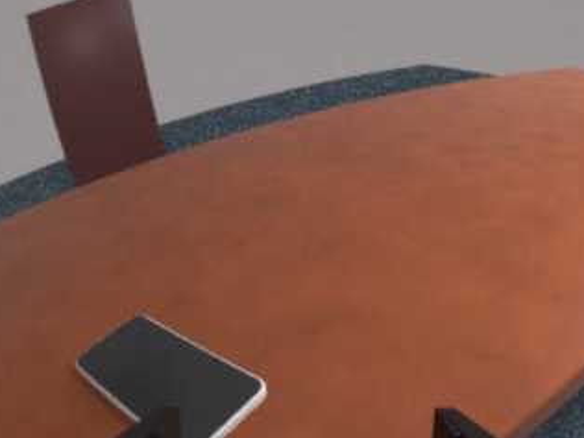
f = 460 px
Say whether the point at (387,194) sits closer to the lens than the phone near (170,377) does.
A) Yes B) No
B)
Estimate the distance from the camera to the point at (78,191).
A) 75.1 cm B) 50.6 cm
A)
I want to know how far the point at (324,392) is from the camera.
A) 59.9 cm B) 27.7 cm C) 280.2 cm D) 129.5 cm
B)
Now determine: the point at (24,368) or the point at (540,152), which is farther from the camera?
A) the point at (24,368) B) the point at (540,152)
B)
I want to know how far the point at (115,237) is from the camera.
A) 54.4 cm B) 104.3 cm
A)
